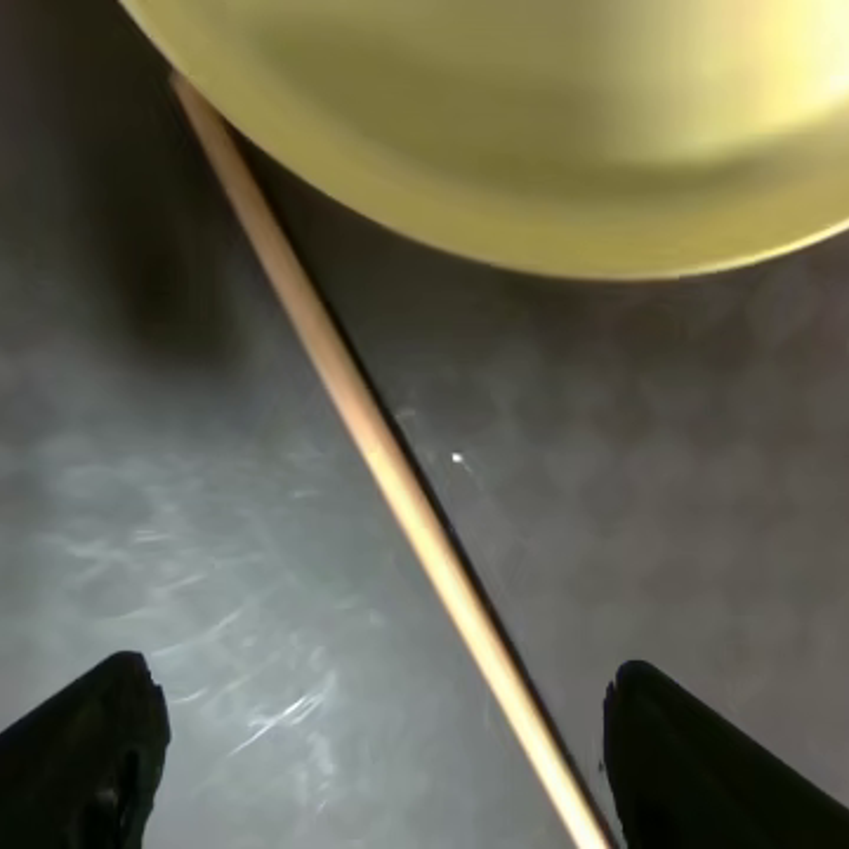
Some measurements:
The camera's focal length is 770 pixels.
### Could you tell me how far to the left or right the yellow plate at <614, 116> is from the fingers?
4.1 cm right

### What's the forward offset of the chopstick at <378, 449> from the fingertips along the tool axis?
~5.8 cm

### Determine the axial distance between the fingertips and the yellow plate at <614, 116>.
~7.1 cm

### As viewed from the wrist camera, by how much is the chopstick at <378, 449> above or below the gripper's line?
0.4 cm up

